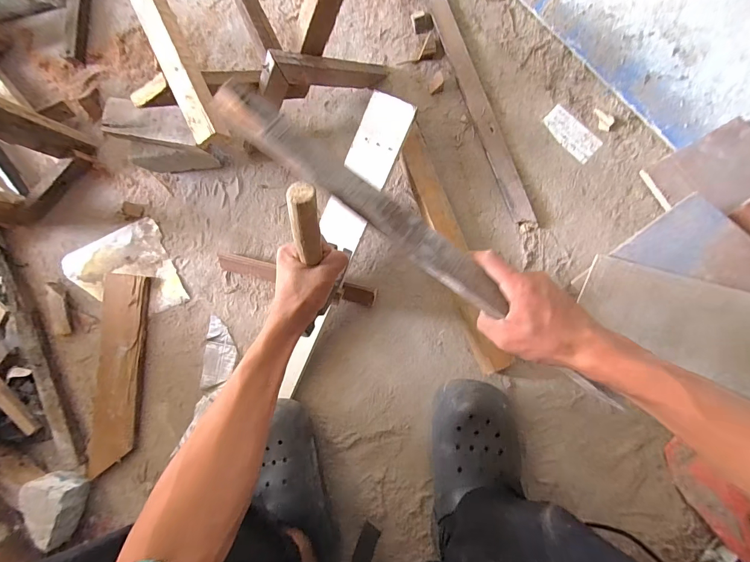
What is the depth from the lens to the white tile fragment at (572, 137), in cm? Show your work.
Edge pixels: (548, 113), (594, 154)
Actual span across the view ~ 9.2 cm
Span in the image = sqrt((594 - 548)**2 + (154 - 113)**2) = 62 px
Focal length ~ 340 px
Distance from the camera = focal length * actual span / span in the image = 340 * 9.2 / 62 = 50.5 cm
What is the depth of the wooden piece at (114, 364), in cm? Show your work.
Edge pixels: (129, 274), (109, 468)
Actual span across the view ~ 35.0 cm
Span in the image = sqrt((129 - 109)**2 + (468 - 274)**2) = 195 px
Distance from the camera = focal length * actual span / span in the image = 340 * 35.0 / 195 = 61.0 cm
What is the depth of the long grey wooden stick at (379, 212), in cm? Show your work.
Edge pixels: (217, 91), (508, 312)
Actual span across the view ~ 35.2 cm
Span in the image = sqrt((508 - 217)**2 + (312 - 91)**2) = 365 px
Distance from the camera = focal length * actual span / span in the image = 340 * 35.2 / 365 = 32.8 cm
